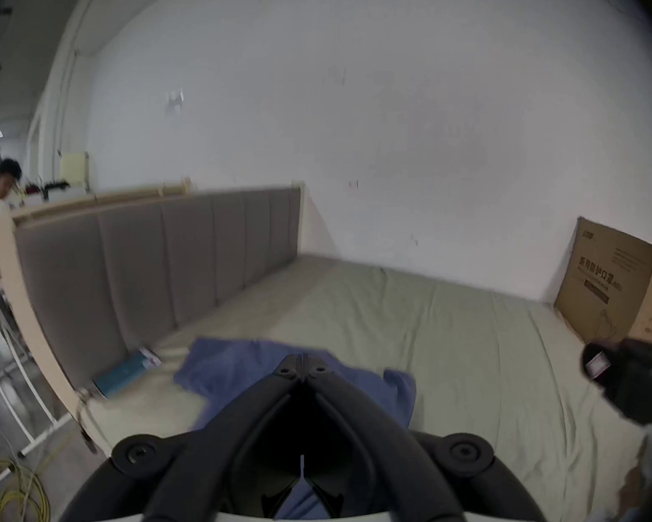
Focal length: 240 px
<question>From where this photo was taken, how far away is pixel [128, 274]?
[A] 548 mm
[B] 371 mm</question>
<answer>B</answer>
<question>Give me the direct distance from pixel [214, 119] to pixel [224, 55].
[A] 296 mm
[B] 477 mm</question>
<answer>B</answer>
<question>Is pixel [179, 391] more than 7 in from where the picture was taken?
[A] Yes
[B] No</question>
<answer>A</answer>
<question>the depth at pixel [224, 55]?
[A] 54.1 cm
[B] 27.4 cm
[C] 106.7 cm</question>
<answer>C</answer>
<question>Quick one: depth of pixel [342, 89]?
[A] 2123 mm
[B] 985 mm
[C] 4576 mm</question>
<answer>B</answer>
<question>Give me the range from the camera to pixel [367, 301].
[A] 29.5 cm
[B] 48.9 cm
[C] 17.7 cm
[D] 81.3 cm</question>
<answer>D</answer>
